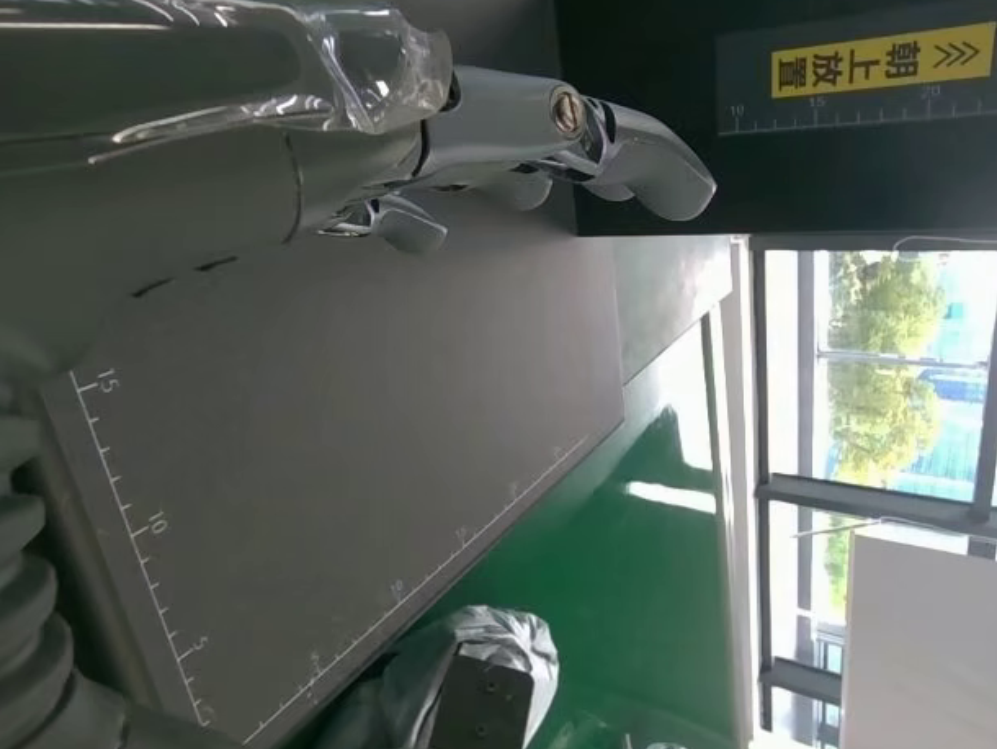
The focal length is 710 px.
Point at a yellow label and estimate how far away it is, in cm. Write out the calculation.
Pixel: (929, 56)
Edge pixels: (880, 36), (887, 88)
Size in the image = sqrt((887 - 880)^2 + (88 - 36)^2) = 52 px
True size: about 1.9 cm
Distance from the camera = focal length * true size / size in the image = 710 * 1.9 / 52 = 25.9 cm
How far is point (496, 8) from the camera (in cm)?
29.9
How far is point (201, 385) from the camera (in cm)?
20.3
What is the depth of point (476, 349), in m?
0.32
